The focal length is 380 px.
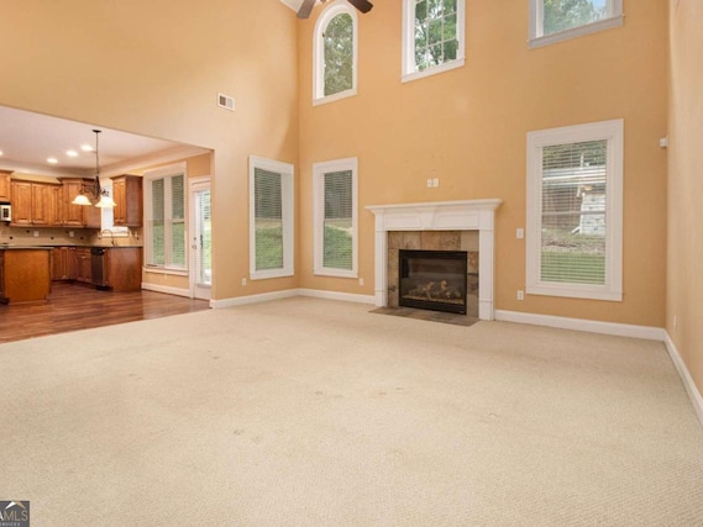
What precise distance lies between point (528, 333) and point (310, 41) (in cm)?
643

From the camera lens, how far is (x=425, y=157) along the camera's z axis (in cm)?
594

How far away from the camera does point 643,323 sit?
14.5ft

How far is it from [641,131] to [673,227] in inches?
52.7

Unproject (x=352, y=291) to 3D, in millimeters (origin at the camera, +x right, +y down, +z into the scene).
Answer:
(14, 512, 6778)

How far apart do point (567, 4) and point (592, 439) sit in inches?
209

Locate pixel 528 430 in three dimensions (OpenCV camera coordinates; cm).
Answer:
(105, 99, 226)

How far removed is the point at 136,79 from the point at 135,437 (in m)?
4.77

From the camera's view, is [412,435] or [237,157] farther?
[237,157]

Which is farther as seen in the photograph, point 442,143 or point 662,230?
point 442,143

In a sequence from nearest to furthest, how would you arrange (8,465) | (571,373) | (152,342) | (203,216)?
(8,465) → (571,373) → (152,342) → (203,216)

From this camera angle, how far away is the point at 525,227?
5.11m

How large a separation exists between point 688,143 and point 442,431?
292 centimetres

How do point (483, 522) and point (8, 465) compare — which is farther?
point (8, 465)

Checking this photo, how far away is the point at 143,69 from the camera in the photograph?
5030 millimetres

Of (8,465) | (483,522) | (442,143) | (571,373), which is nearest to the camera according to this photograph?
(483,522)

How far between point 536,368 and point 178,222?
7091mm

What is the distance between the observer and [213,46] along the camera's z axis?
5864 millimetres

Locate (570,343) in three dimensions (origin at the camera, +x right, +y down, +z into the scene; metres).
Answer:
(2.39, 0.88, 4.15)

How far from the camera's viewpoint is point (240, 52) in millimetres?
6283

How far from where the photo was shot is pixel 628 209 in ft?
14.6

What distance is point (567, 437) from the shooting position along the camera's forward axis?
7.13ft

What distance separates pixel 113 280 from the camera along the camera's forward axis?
790 cm
